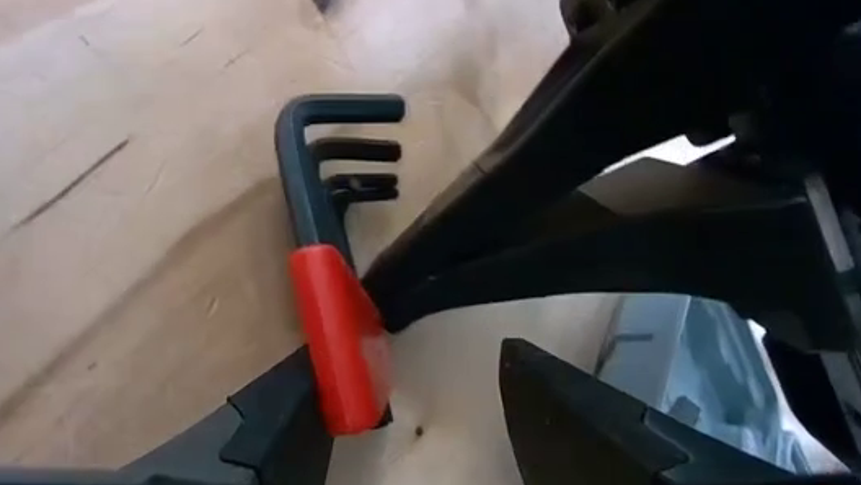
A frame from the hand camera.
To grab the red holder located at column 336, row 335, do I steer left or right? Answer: Left
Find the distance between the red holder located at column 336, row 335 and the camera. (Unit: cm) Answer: Roughly 8.7 cm
